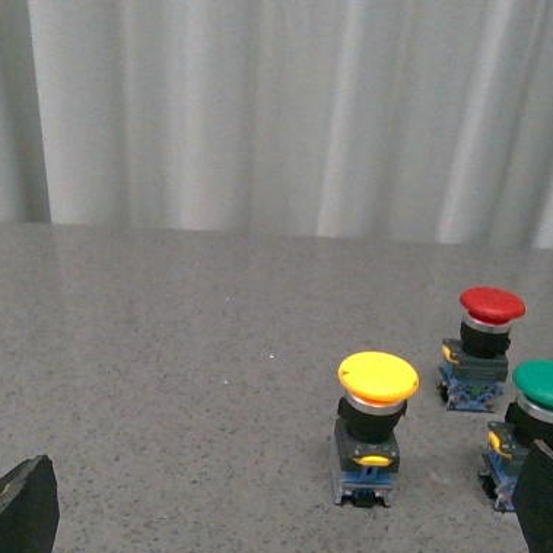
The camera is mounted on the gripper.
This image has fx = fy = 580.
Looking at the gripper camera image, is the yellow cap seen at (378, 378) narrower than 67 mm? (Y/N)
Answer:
Y.
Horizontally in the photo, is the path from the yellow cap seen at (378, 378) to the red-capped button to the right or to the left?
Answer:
right
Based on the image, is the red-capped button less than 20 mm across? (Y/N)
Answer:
N.
